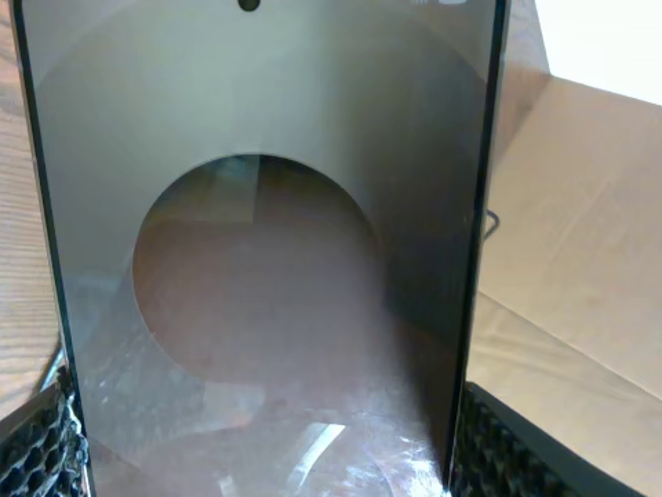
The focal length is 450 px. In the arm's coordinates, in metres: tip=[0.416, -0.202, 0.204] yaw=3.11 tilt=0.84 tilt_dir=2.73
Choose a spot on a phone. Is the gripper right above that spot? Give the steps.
Phone: pixel (262, 276)
Where the gripper would land: (273, 407)
Error right in the image ~ 0.007 m, ignoring height (the point only appears left of the landing spot because of the viewpoint)
Error up in the image ~ 0.027 m
Image right, in the arm's axes = (cos(yaw), sin(yaw)) = (cos(3.11), sin(3.11)) = (-1.000, 0.032)
Image up, in the arm's axes = (-sin(yaw), cos(yaw)) = (-0.032, -1.000)
Move = error right * image right + error up * image up = 0.007 * (-1.000, 0.032) + 0.027 * (-0.032, -1.000) = (-0.008, -0.027) m
New position = tip + move = (0.416, -0.202) + (-0.008, -0.027) = (0.408, -0.229) m
Length of the move = sqrt((-0.008)**2 + (-0.027)**2) = 0.028 m
Lined up (within 0.02 m)? 0.028 >= 0.02, so no
